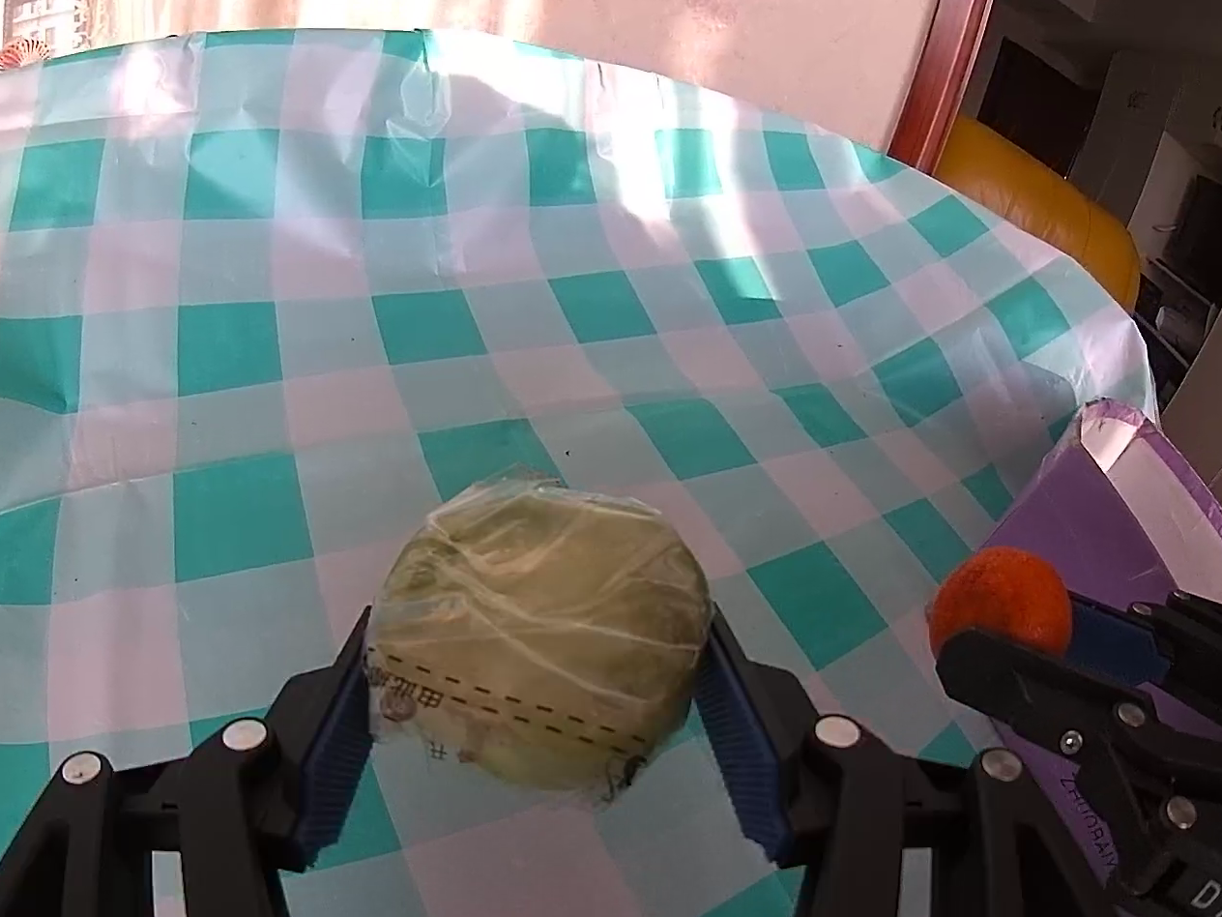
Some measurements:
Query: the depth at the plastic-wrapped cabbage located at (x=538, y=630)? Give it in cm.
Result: Approximately 9.3 cm
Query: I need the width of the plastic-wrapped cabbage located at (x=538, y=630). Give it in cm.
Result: Approximately 5.7 cm
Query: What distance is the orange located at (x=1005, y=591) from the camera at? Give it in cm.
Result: Approximately 9.9 cm
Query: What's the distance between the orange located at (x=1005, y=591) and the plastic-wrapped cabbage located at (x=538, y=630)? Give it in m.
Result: Approximately 0.102 m
